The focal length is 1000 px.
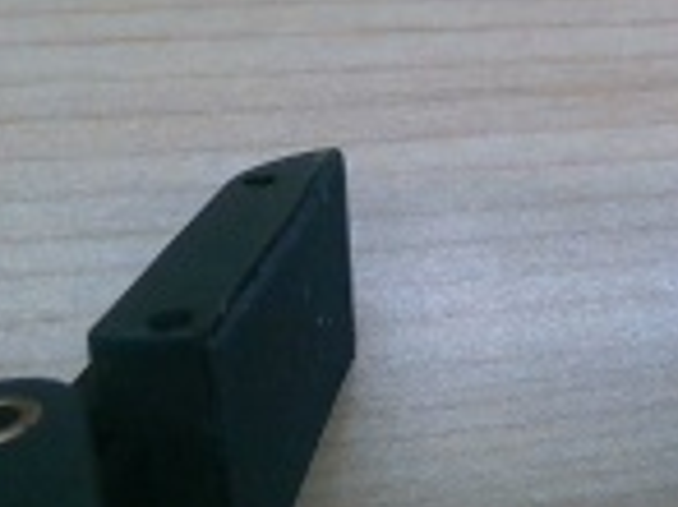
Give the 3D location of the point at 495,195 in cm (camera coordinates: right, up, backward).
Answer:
(1.9, 0.7, -12.1)

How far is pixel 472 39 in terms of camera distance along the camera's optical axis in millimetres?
131

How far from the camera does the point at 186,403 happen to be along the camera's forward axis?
0.230 ft

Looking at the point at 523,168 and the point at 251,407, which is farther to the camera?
the point at 523,168

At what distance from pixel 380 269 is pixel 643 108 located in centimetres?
4.0

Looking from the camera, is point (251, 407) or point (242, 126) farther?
point (242, 126)

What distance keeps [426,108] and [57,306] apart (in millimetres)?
48

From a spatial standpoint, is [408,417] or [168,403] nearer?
[168,403]

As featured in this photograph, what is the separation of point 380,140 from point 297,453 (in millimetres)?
53

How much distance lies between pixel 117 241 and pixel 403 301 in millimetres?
33

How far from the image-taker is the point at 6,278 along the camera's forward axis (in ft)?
0.397

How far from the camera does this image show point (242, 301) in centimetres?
7.4

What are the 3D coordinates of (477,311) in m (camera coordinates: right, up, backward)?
(0.016, -0.007, -0.115)

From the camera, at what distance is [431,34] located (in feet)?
0.432

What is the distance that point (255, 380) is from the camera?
0.075m

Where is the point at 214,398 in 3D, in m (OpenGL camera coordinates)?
(-0.008, -0.009, -0.070)

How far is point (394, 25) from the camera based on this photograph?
133 millimetres

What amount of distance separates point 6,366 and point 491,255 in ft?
0.175

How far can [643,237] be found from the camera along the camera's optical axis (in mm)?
117

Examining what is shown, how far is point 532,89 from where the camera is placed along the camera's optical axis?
127mm

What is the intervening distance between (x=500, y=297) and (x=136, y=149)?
0.155ft
